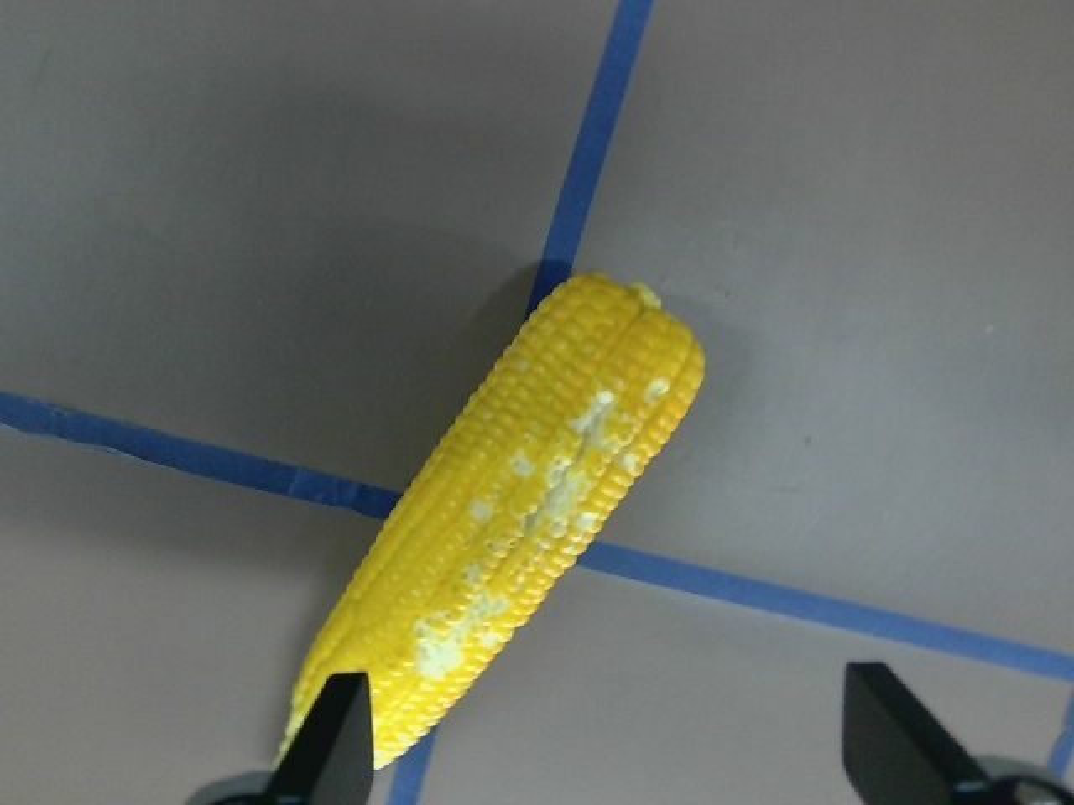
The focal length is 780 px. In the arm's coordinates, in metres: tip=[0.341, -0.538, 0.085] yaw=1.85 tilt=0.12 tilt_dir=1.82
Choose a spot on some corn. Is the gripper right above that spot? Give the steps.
Corn: pixel (521, 539)
Going straight down, the gripper lands at: (563, 589)
Error right in the picture ≈ -0.012 m
Error up in the picture ≈ 0.018 m
Picture right, in the arm's axes = (cos(yaw), sin(yaw)) = (cos(1.85), sin(1.85)) = (-0.276, 0.961)
Picture up, in the arm's axes = (-sin(yaw), cos(yaw)) = (-0.961, -0.276)
Move = error right * picture right + error up * picture up = -0.012 * (-0.276, 0.961) + 0.018 * (-0.961, -0.276) = (-0.014, -0.017) m
New position = tip + move = (0.341, -0.538) + (-0.014, -0.017) = (0.327, -0.555) m
Length of the move = sqrt((-0.014)^2 + (-0.017)^2) = 0.022 m
Lined up (within 0.02 m)? 0.022 >= 0.02, so no
